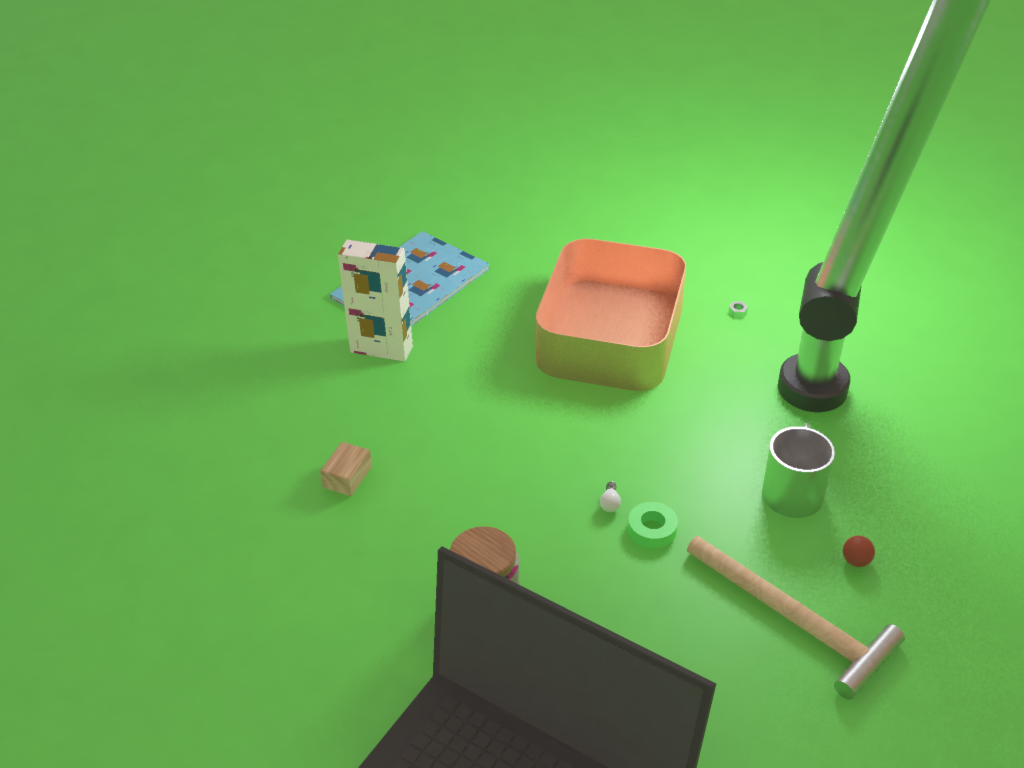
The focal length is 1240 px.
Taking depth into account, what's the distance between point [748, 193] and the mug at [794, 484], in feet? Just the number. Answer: 2.5
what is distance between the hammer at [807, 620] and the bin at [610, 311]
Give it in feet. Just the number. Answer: 2.1
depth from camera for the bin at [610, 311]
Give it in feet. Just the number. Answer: 6.5
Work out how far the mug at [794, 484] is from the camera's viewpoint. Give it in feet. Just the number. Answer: 5.3
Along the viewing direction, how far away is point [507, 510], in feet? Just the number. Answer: 5.4
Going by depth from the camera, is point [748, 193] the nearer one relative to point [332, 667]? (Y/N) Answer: N
